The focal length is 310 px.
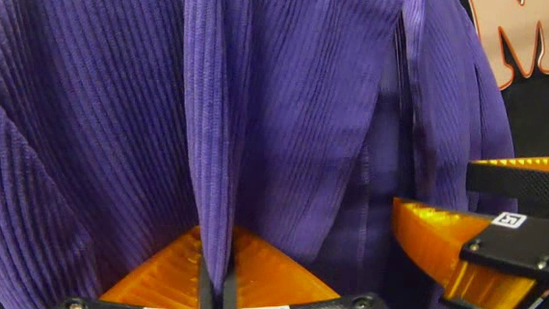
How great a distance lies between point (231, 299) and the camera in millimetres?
87

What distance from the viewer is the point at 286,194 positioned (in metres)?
0.142

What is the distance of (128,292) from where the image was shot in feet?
0.274

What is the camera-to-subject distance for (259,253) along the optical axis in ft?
0.396

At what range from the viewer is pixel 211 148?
0.098 meters

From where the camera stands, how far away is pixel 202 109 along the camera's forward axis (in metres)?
0.093
